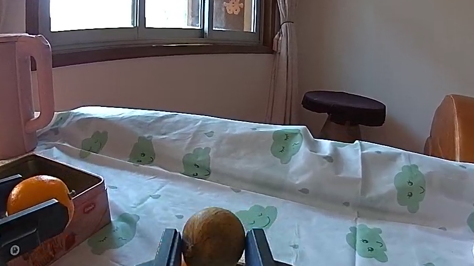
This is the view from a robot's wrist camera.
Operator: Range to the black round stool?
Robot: 184.0 centimetres
